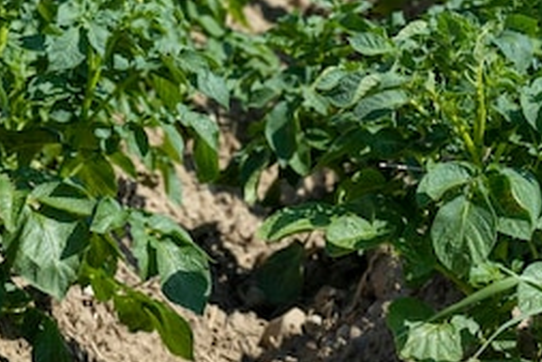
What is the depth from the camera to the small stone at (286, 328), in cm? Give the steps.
Opposite edges: (260, 345), (306, 314)
Actual size parallel to the image plane ≈ 13.5 cm
Size in the image = √((306 - 260)² + (345 - 314)²) = 55 px
Focal length ≈ 1920 px
Depth = focal length · actual size / size in the image = 1920 · 13.5 / 55 = 471.3 cm
